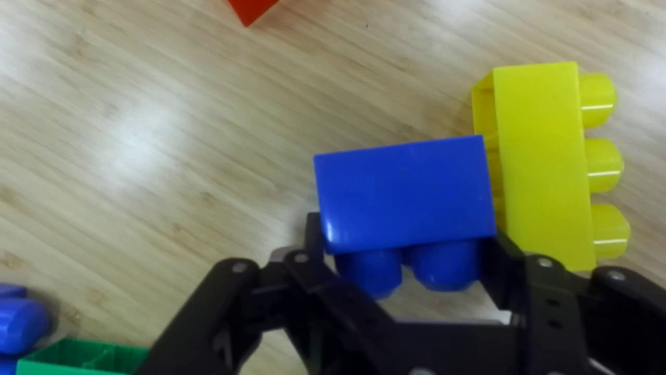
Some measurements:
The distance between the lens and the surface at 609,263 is eight inches.
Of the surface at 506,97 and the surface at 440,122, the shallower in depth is the surface at 506,97.
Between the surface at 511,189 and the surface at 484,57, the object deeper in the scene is the surface at 484,57.
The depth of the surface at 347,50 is eight inches.
